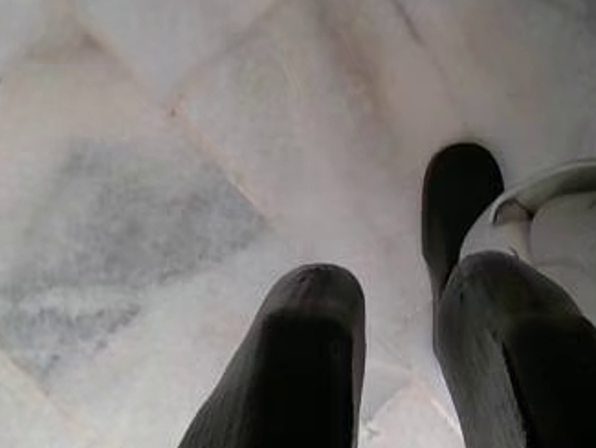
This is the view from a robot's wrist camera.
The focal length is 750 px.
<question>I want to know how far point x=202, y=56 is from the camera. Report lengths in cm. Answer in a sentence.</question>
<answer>The camera is separated from point x=202, y=56 by 65.8 cm.</answer>
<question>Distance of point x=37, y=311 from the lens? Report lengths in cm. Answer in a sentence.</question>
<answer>The estimated depth of point x=37, y=311 from the camera is 68.0 cm.</answer>
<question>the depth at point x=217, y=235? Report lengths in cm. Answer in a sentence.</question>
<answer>From the viewpoint of this photo, point x=217, y=235 is 66.2 cm away.</answer>
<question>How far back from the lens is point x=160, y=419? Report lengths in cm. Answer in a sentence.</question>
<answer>In this image, the depth of point x=160, y=419 is roughly 67.3 cm.</answer>
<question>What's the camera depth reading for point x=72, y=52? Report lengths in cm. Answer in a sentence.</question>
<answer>Point x=72, y=52 appears at a camera distance of 66.7 cm.</answer>
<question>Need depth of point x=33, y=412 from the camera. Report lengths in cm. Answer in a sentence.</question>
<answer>Measured from the camera, point x=33, y=412 is 68.5 cm away.</answer>
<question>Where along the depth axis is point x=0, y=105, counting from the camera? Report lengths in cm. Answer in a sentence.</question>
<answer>Point x=0, y=105 appears at a camera distance of 67.5 cm.</answer>
